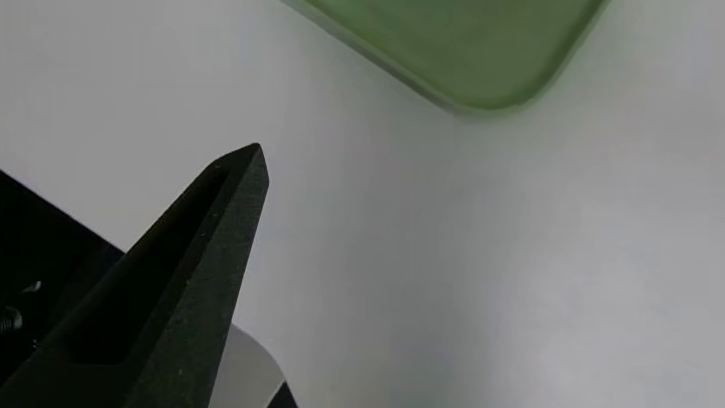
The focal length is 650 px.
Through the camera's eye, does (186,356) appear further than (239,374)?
No

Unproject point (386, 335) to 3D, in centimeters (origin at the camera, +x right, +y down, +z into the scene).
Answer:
(1.2, 6.2, 30.7)

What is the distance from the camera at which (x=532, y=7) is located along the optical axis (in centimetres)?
28.0

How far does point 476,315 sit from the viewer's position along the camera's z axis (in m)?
0.298

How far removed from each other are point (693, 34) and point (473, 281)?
149mm

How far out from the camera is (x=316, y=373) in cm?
31.4

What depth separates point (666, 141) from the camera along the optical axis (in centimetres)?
27.6

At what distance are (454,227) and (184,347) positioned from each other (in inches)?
8.61

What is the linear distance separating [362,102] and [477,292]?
10.2 cm

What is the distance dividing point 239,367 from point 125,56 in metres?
0.201

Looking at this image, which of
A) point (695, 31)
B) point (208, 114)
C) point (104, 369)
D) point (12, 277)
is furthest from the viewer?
point (12, 277)

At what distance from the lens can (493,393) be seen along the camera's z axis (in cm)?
30.0

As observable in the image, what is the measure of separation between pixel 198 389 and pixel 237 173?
36mm

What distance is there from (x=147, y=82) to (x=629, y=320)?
0.249 meters

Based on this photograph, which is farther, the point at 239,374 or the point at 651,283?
the point at 239,374

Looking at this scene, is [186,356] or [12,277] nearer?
[186,356]

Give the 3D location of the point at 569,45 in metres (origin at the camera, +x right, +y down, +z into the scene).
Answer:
(0.092, -0.071, 0.278)

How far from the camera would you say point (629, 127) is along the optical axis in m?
0.278

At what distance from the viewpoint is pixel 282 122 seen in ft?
1.005

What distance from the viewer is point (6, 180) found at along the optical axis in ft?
1.244

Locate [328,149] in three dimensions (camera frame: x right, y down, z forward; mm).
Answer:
(-15, -25, 304)

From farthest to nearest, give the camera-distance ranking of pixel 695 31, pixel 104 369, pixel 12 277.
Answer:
pixel 12 277 → pixel 695 31 → pixel 104 369

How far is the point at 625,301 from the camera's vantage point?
28.5cm
